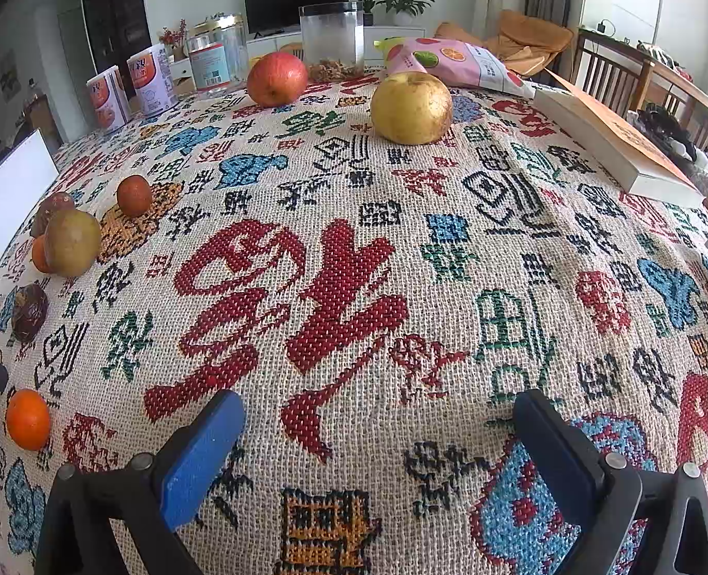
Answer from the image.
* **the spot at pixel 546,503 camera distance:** 8 centimetres.
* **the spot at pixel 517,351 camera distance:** 12 centimetres.
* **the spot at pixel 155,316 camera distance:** 14 centimetres.
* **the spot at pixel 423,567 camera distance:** 7 centimetres.
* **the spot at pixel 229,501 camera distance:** 9 centimetres.
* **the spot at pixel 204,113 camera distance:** 34 centimetres.
